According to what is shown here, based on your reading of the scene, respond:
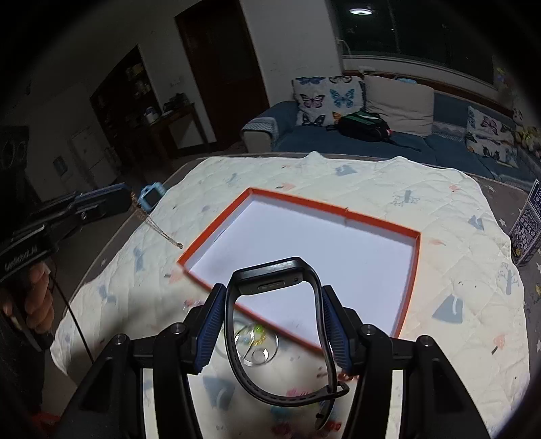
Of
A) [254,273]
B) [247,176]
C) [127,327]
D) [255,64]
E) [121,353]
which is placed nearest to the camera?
[121,353]

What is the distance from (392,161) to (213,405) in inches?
20.70

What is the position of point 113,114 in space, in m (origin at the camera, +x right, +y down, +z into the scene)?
(-3.217, -2.418, 2.763)

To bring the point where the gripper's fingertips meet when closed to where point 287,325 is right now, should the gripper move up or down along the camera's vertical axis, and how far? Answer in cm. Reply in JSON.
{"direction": "down", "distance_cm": 6.9}

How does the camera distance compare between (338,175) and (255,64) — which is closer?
(338,175)

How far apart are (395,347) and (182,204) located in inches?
19.23

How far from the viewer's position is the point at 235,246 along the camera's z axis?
324 millimetres

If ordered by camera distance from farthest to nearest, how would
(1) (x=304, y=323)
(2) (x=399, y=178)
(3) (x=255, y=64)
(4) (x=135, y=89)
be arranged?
(4) (x=135, y=89) > (3) (x=255, y=64) > (2) (x=399, y=178) > (1) (x=304, y=323)

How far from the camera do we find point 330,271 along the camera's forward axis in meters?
0.258

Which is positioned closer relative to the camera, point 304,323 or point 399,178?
point 304,323

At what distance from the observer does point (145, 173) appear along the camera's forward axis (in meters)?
2.791

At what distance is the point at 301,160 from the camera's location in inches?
18.25

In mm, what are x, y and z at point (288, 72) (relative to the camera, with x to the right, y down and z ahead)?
(166, -1562, 1568)

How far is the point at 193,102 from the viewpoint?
2162 mm

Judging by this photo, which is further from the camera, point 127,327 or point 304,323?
point 127,327

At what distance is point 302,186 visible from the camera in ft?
1.305

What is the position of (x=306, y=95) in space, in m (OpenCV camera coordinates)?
(0.296, -1.177, 1.473)

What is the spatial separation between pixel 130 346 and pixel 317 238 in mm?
272

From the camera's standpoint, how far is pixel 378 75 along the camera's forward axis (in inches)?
53.45

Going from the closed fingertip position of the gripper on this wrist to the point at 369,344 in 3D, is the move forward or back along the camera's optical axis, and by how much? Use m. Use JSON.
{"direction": "back", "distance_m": 0.065}

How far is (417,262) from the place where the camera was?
20.3cm

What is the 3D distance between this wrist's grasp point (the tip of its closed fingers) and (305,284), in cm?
13.4

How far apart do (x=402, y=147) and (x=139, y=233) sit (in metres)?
1.493

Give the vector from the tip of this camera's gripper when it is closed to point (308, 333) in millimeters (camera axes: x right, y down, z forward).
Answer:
(40, 74, 81)

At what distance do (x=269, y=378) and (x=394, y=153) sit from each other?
1.350 m

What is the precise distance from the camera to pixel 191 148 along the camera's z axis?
2.763 meters

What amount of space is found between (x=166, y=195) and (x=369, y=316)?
21.70 inches
